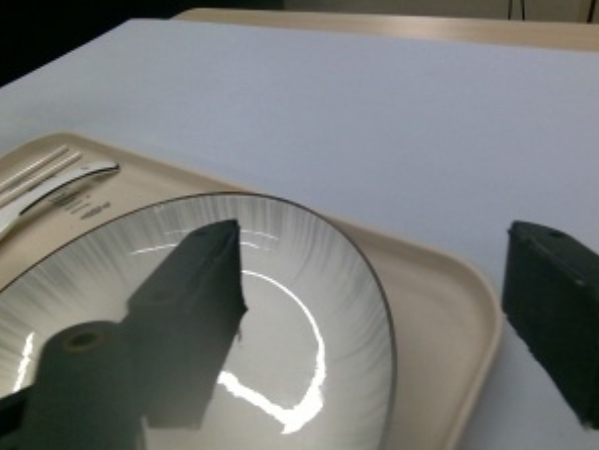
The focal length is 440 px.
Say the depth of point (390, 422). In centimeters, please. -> Depth: 15.3 cm.
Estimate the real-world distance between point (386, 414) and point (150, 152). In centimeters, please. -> Estimated: 26.4 cm.
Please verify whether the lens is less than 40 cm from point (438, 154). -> yes
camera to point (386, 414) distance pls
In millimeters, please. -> Around 150 mm.
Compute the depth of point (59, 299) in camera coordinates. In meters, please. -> It's 0.220 m away.
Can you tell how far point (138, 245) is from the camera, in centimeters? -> It's 23.3 cm away.
